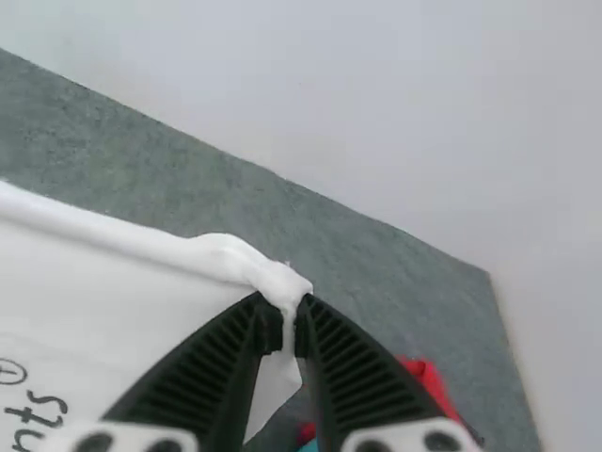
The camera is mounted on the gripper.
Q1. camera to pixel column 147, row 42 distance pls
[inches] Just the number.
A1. 17.6

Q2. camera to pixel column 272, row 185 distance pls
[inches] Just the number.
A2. 21.2

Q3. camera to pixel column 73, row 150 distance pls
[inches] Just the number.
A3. 16.5

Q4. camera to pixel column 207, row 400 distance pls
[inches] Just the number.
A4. 3.4

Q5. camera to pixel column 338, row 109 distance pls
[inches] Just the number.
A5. 19.4

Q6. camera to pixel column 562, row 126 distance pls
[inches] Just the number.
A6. 19.2

